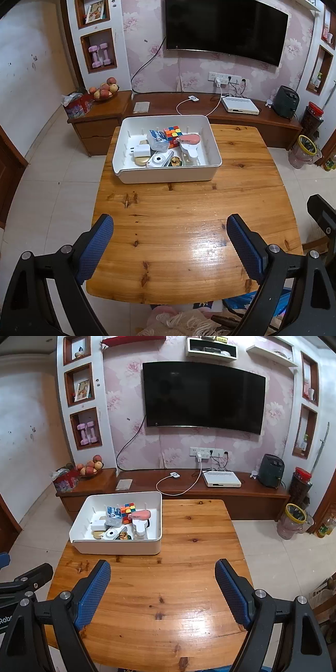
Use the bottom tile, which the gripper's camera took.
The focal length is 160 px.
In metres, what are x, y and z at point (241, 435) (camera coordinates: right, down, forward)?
(0.696, -0.668, 1.306)

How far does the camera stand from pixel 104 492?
1148 millimetres

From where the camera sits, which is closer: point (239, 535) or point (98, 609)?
point (98, 609)

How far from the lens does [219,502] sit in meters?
0.689

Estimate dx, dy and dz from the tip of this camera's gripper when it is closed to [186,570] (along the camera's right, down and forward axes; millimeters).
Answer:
(57, 145, 310)

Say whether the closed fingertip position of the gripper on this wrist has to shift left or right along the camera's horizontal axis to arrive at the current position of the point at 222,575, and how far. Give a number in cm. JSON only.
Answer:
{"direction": "right", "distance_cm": 4.3}

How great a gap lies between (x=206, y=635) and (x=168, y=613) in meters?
0.116

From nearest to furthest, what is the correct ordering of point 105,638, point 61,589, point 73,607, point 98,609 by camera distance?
point 73,607, point 105,638, point 98,609, point 61,589

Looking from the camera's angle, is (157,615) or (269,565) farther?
(269,565)

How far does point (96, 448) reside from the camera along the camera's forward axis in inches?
51.26

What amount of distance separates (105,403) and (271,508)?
1.799 meters

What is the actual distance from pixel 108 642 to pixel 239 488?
1367mm

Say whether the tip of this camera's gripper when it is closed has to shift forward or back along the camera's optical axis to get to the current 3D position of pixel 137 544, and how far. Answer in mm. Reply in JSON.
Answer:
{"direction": "forward", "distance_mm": 307}

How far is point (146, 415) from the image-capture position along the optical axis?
46.57 inches

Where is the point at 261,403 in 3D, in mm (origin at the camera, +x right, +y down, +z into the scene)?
(825, -913, 1034)

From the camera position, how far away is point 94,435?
1285 mm

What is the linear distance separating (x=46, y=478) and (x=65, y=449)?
738 millimetres

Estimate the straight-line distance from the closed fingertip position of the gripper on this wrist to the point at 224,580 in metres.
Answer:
0.051

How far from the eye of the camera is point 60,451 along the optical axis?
2256 mm

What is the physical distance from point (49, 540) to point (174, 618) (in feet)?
5.172

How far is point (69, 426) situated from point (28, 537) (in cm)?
132.3

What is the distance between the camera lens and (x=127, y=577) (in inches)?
16.38

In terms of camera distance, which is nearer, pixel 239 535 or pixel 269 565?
pixel 269 565

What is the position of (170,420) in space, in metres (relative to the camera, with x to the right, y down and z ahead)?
(0.024, -0.708, 1.209)

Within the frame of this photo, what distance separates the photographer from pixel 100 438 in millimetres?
1264

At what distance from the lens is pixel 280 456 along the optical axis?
4.567 ft

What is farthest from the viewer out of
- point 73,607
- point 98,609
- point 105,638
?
point 98,609
